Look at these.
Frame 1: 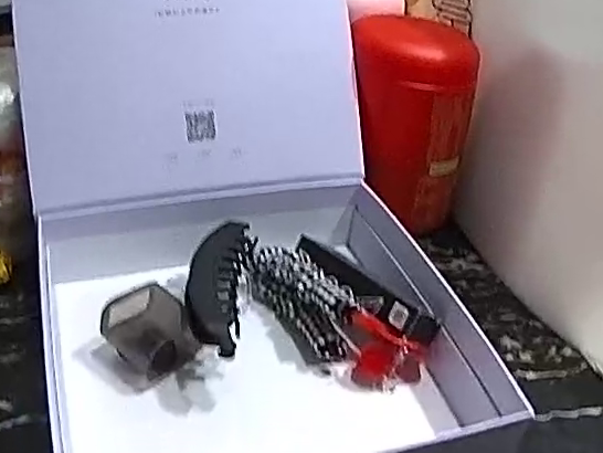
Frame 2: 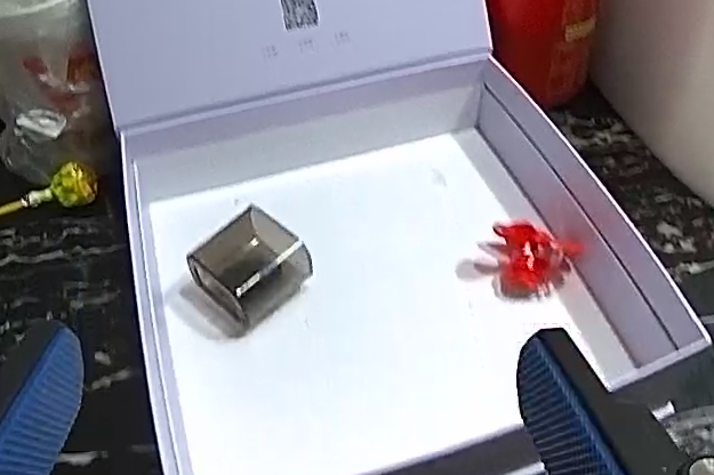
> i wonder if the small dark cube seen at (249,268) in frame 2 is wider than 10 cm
no
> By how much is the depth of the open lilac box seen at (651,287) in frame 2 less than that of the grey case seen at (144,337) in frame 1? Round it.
9 cm
